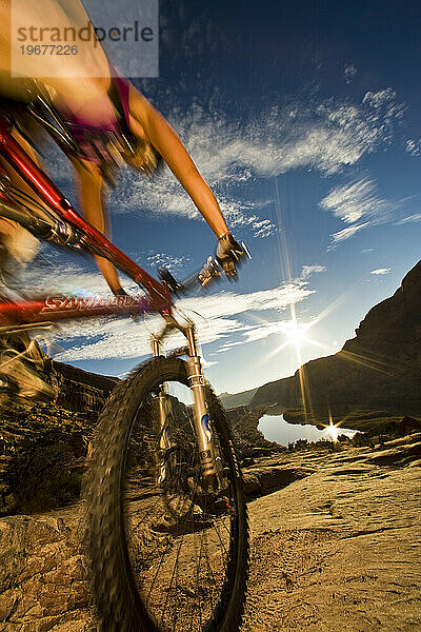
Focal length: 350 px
From where the picture was taken, the handlebar is about 1.02m away.
Comparing the surface at <104, 479> with the surface at <186, 510>, the nearer to the camera is the surface at <104, 479>.
From the handlebar at <197, 277> to the suspension fork at <199, 399> it is 0.35m.
